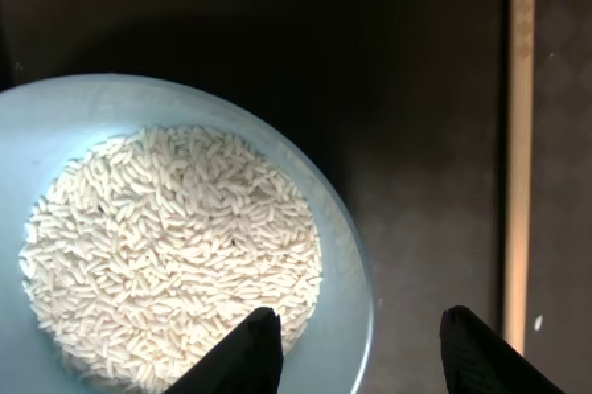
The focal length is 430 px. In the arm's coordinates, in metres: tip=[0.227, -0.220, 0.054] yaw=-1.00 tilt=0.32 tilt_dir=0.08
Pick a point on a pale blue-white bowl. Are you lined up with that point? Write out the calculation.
Pale blue-white bowl: at (3, 146)
Spot straight below the gripper: (334, 262)
Gap right in the picture ≈ -0.088 m
Gap up in the picture ≈ 0.039 m
Picture right, in the arm's axes = (cos(yaw), sin(yaw)) = (cos(-1.00), sin(-1.00)) = (0.540, -0.841)
Picture up, in the arm's axes = (-sin(yaw), cos(yaw)) = (0.841, 0.540)
Move = gap right × picture right + gap up × picture up = -0.088 × (0.540, -0.841) + 0.039 × (0.841, 0.540) = (-0.015, 0.095) m
Target = tip + move = (0.227, -0.220) + (-0.015, 0.095) = (0.212, -0.125) m
Length of the move = √((-0.015)² + 0.095²) = 0.096 m
Lined up (within 0.02 m)? 0.096 ≥ 0.02, so no
